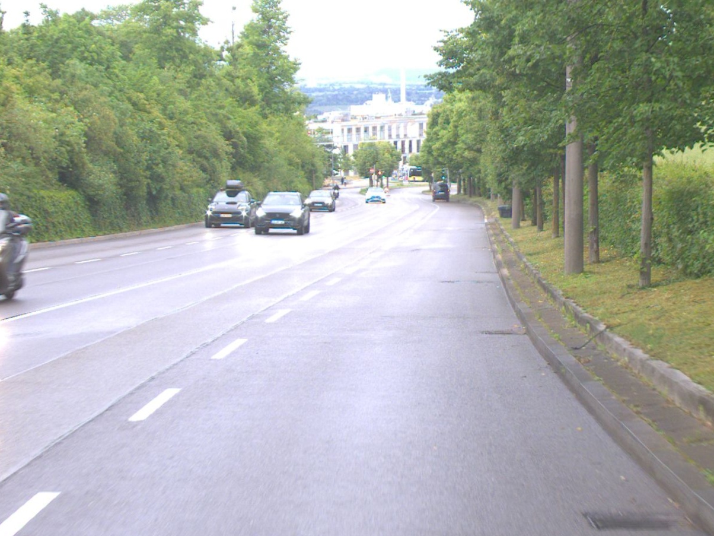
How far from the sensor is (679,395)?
14439mm

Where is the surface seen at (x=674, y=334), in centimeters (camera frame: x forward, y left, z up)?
(1733, -271, -56)

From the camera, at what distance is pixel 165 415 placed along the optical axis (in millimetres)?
14653

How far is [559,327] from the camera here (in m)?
22.8

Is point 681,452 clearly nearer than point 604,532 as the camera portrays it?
No

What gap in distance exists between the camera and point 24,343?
70.4ft

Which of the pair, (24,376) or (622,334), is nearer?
(24,376)

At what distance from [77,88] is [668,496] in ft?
210

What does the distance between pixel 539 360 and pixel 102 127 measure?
168ft

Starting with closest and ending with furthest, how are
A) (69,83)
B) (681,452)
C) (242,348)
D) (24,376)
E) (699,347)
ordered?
(681,452) → (699,347) → (24,376) → (242,348) → (69,83)

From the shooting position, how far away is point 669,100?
2488 cm

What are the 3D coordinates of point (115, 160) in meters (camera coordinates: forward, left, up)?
(69.06, 8.20, 3.63)

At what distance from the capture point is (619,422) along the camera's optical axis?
13556 mm

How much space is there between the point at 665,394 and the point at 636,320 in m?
5.48

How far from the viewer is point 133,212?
73304 mm

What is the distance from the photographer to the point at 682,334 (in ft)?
56.8

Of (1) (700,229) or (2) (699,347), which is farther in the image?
(1) (700,229)

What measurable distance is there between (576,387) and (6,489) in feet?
23.2

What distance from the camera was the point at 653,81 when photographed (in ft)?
82.0

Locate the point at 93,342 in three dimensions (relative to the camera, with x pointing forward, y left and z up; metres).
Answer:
(21.69, 2.81, -0.79)

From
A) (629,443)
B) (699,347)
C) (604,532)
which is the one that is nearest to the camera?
(604,532)

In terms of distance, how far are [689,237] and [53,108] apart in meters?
39.4

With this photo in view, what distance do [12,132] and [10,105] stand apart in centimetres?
83
